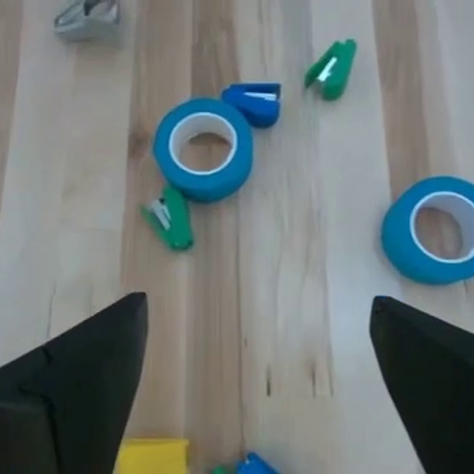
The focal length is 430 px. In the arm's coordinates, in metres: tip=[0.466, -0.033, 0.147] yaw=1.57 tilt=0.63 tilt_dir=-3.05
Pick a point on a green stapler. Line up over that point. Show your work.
Green stapler: at (170, 219)
Where the gripper would land: (255, 338)
Gap right in the image ≈ -0.052 m
Gap up in the image ≈ 0.071 m
Image right, in the arm's axes = (cos(yaw), sin(yaw)) = (cos(1.57), sin(1.57)) = (0.001, 1.000)
Image up, in the arm's axes = (-sin(yaw), cos(yaw)) = (-1.000, 0.001)
Move = gap right * image right + gap up * image up = -0.052 * (0.001, 1.000) + 0.071 * (-1.000, 0.001) = (-0.071, -0.052) m
New position = tip + move = (0.466, -0.033) + (-0.071, -0.052) = (0.395, -0.085) m
Distance to move = sqrt((-0.071)^2 + (-0.052)^2) = 0.088 m
Lined up already (within 0.02 m)? 0.088 >= 0.02, so no
